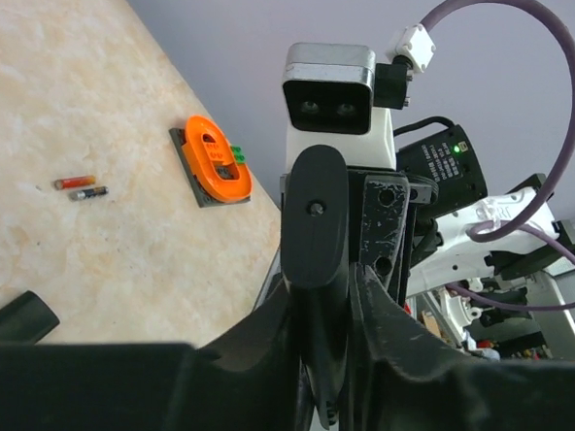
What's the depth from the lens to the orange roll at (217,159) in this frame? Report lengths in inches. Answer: Looks like 26.7 in.
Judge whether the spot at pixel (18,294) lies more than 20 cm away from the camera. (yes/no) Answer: yes
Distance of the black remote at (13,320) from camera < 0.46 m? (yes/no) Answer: yes
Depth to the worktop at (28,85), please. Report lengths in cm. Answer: 48.3 cm from the camera.
